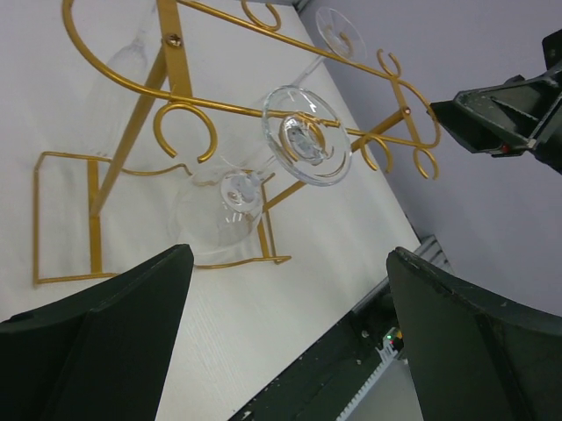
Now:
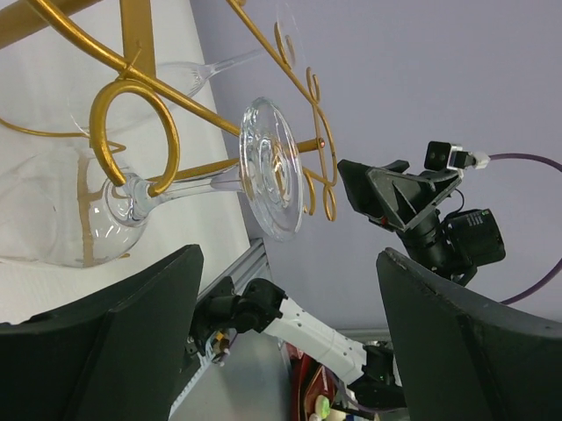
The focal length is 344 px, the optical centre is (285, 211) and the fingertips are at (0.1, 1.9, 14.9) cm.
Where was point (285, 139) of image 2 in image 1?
[310, 109]
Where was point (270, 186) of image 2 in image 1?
[304, 150]
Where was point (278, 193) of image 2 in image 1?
[319, 155]
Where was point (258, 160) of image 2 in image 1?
[284, 132]
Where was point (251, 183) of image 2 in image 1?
[288, 151]
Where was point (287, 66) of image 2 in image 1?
[343, 59]
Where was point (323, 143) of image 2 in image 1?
[409, 110]
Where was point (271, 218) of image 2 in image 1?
[309, 173]
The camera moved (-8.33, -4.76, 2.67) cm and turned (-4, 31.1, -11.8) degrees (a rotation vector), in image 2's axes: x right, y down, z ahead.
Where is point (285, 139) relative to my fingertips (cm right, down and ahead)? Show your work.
Same point in image 1: (310, 109)
Lens distortion: small
With the camera's turn undone = (310, 109) rotated by (4, -31.1, 11.8) degrees = (137, 57)
Shift in x = 137 - 285 = -148 px
Pixels from centre = 137 - 285 = -148 px
Depth = (focal length * move right - pixels from centre * move ahead) / shift = (344 * (-8.33) - (-148) * 2.67) / (-148) = (-2865.52 - (-395.16)) / (-148) = -2470.36 / (-148) = 16.7 cm
Right of the camera = (x - centre x) * depth / focal length = (285 - 285) * 16.7 / 344 = 0.0 cm
Down from the camera = (y - centre y) * depth / focal length = (139 - 211) * 16.7 / 344 = -3.5 cm
From the fingertips = (right, down, depth) - fingertips = (0.0, -3.5, 16.7) - (0.1, 1.9, 14.9) = (-0.1, -5.4, 1.8) cm
Between the fingers? no
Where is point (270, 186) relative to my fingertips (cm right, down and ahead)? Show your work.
Same point in image 1: (304, 150)
Lens distortion: small
With the camera's turn undone = (304, 150) rotated by (4, -31.1, 11.8) degrees = (120, 100)
Shift in x = 120 - 270 = -150 px
Pixels from centre = 120 - 285 = -165 px
Depth = (focal length * move right - pixels from centre * move ahead) / shift = (344 * (-8.33) - (-165) * 2.67) / (-150) = (-2865.52 - (-440.55)) / (-150) = -2424.97 / (-150) = 16.2 cm
Right of the camera = (x - centre x) * depth / focal length = (270 - 285) * 16.2 / 344 = -0.7 cm
Down from the camera = (y - centre y) * depth / focal length = (186 - 211) * 16.2 / 344 = -1.2 cm
From the fingertips = (right, down, depth) - fingertips = (-0.7, -1.2, 16.2) - (0.1, 1.9, 14.9) = (-0.8, -3.1, 1.3) cm
Between the fingers? no
